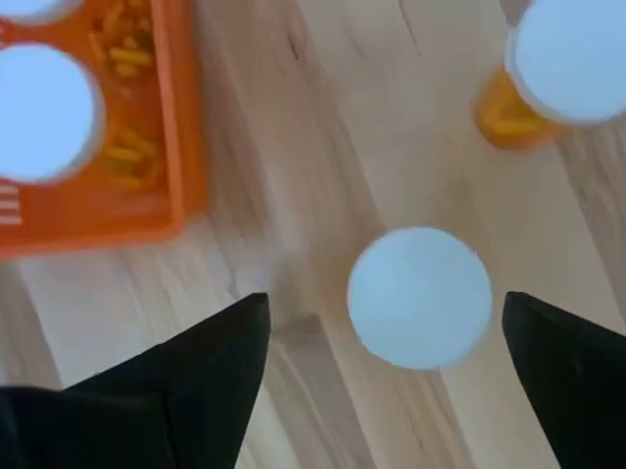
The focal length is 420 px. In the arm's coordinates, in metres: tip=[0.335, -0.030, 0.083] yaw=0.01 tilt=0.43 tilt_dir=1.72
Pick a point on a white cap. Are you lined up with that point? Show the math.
White cap: at (421, 298)
Where the gripper would land: (390, 305)
Gap right in the image: about 0.010 m
Gap up in the image: about 0.002 m
Image right, in the arm's axes = (cos(yaw), sin(yaw)) = (cos(0.01), sin(0.01)) = (1.000, 0.010)
Image up, in the arm's axes = (-sin(yaw), cos(yaw)) = (-0.010, 1.000)
Move = gap right * image right + gap up * image up = 0.010 * (1.000, 0.010) + 0.002 * (-0.010, 1.000) = (0.010, 0.002) m
Goal = tip + move = (0.335, -0.030) + (0.010, 0.002) = (0.345, -0.028) m
Length of the move = sqrt(0.010^2 + 0.002^2) = 0.010 m
Lined up (within 0.02 m)? 0.010 < 0.02, so yes
